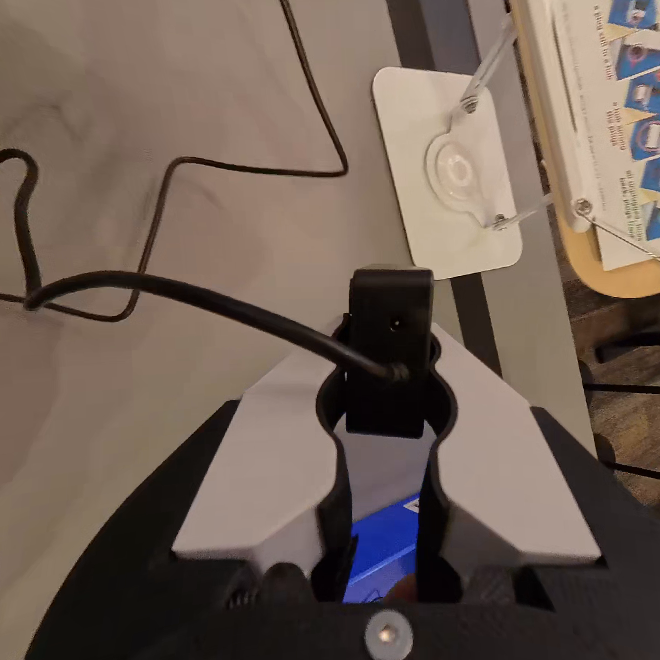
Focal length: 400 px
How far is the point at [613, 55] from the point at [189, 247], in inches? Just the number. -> 13.7
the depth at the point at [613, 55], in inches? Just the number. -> 10.7
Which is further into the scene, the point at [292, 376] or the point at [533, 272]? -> point at [533, 272]
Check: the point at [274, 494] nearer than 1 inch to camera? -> no
